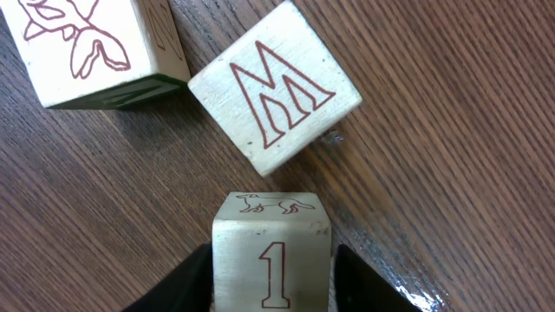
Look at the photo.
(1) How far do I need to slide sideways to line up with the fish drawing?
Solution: 4.8 cm to the left
